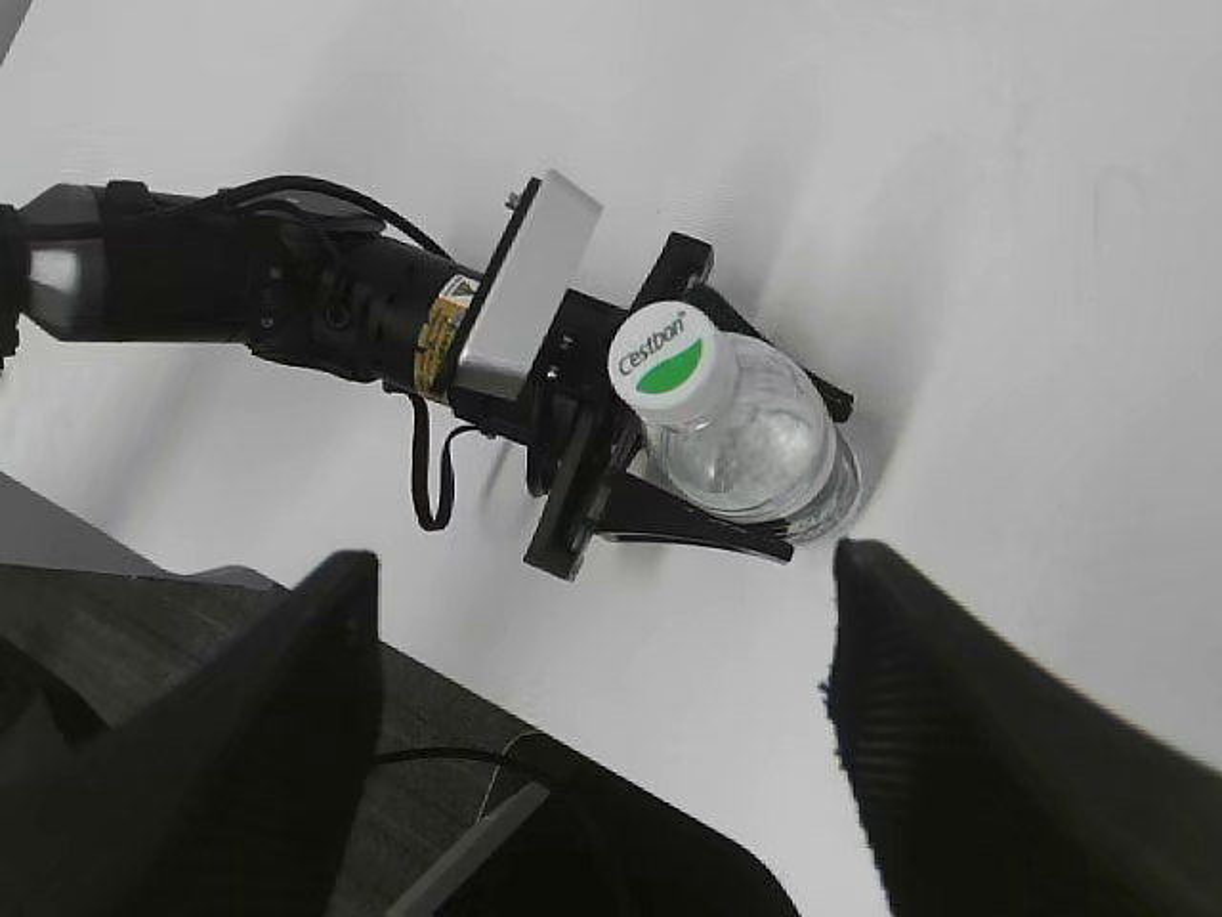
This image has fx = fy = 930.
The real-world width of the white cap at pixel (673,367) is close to 3.5 cm.
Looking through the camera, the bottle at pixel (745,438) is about 29.5 cm away.
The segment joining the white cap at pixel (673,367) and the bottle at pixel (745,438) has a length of 5.4 cm.
